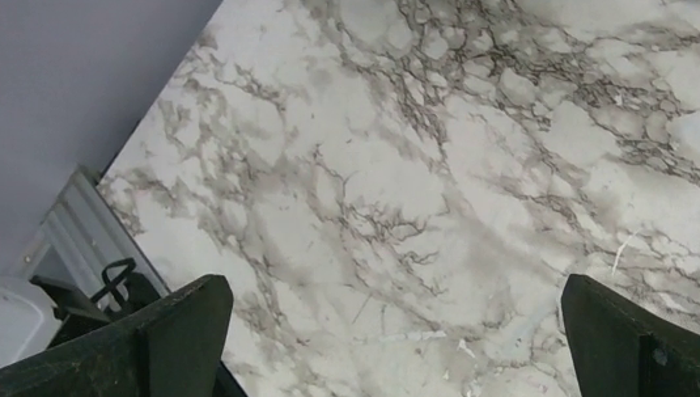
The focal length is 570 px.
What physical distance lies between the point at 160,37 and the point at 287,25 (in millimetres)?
187

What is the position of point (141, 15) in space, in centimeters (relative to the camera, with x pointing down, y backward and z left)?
(-21.1, -69.2, 23.7)

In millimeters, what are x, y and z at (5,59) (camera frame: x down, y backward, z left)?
(-143, -636, 354)

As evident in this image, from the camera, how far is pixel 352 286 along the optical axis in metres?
0.500

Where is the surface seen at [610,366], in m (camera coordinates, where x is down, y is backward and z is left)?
(0.034, -0.107, -0.052)

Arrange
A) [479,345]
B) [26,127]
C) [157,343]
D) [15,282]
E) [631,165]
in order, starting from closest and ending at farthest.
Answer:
[157,343]
[631,165]
[479,345]
[15,282]
[26,127]

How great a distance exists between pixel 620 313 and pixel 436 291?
1.168 ft

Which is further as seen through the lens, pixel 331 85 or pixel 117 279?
pixel 117 279

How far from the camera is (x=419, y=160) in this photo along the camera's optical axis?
495mm

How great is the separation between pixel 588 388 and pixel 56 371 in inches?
4.05

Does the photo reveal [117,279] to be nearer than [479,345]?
No

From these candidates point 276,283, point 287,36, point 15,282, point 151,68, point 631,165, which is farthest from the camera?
point 151,68

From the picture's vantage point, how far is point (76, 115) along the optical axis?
2.358 feet

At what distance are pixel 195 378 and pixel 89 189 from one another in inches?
26.58

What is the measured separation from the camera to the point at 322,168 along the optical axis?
55.1cm

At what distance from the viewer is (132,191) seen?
2.281 ft

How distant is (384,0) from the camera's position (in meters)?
0.562

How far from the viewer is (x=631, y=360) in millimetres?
97

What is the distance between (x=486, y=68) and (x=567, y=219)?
15.2 cm

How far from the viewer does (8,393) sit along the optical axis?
79 millimetres

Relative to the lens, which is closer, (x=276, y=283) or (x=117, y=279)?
(x=276, y=283)

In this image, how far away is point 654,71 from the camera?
0.402 meters

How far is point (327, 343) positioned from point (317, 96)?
242mm
